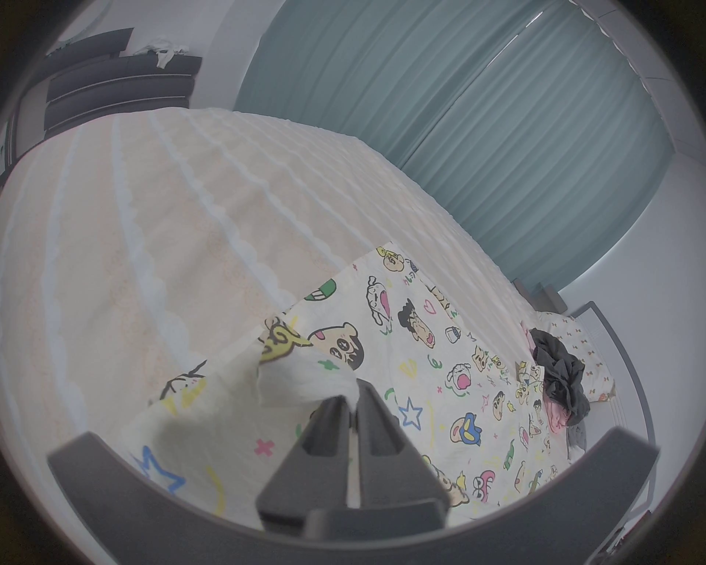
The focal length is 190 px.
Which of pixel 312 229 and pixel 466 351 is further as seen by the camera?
pixel 466 351

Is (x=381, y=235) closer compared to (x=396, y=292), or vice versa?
(x=396, y=292)

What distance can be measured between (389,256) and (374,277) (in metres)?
0.07

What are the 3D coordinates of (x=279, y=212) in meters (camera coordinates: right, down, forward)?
(-0.082, -0.079, 0.201)

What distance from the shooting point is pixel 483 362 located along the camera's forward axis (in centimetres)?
24.2

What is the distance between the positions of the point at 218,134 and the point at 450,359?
0.51 m

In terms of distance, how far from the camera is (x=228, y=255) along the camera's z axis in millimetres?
136

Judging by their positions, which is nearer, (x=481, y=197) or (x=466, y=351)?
(x=466, y=351)

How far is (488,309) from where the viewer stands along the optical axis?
0.41 meters

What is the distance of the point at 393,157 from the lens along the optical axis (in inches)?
44.98

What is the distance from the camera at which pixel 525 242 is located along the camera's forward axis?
3.609ft

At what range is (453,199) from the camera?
1.16 meters

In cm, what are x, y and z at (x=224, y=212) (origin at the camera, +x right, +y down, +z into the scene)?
(-12.3, -6.8, 15.6)

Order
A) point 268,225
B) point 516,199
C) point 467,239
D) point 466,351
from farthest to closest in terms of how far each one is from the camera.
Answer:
point 516,199, point 467,239, point 466,351, point 268,225

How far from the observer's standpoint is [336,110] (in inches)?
41.86

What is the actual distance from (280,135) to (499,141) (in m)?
1.30

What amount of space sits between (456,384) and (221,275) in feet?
0.83

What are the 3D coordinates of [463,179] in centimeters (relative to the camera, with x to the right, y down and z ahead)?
(73.7, -68.6, 106.3)

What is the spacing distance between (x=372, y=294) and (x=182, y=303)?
0.531ft

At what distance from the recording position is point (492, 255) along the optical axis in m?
1.26

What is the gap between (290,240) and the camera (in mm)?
184

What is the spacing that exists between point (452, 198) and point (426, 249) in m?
1.06

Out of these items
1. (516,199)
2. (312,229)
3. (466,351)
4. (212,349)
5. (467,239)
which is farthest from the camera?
(516,199)
